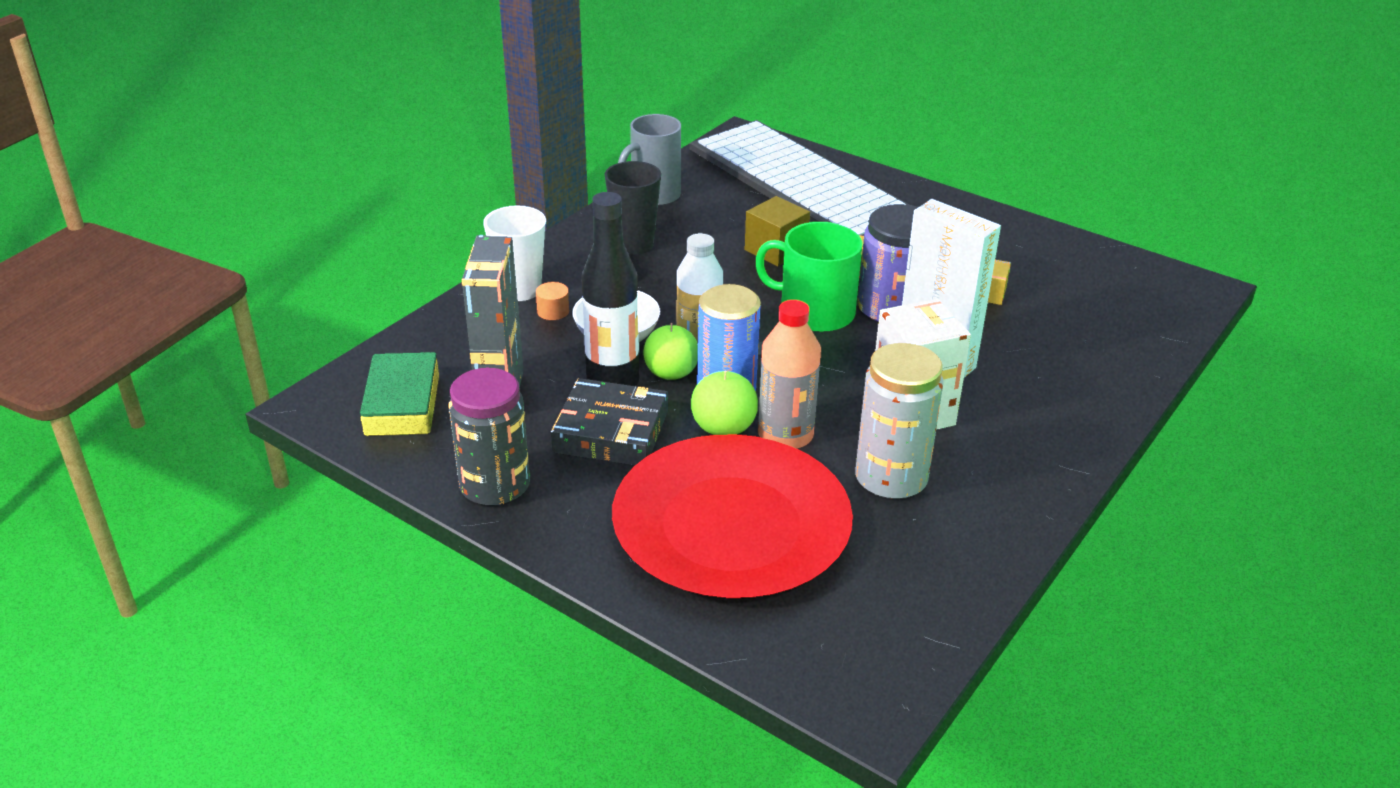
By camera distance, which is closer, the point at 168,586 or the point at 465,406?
the point at 465,406

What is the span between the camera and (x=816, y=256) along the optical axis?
1.614 metres

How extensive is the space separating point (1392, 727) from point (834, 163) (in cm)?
127.4

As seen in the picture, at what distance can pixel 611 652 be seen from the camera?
7.217 feet

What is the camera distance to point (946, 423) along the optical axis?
1427mm

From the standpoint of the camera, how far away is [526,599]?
2294mm

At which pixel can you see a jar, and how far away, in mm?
[489, 436], 1260 mm

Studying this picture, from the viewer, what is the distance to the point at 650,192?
5.423ft

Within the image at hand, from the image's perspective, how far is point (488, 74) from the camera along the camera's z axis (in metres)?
4.054

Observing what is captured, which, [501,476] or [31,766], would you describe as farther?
[31,766]

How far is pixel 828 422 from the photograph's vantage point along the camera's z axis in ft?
4.709

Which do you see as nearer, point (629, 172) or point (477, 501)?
point (477, 501)

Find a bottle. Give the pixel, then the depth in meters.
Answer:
(610,299), 1.393 meters

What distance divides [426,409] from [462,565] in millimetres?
1018

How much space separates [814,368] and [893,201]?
534 mm

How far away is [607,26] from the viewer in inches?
172.21

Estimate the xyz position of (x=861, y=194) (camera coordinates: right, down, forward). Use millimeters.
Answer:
(223, -275, 1812)

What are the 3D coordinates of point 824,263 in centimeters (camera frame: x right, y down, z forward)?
(14.4, -15.1, 151.8)

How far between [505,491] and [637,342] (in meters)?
0.247
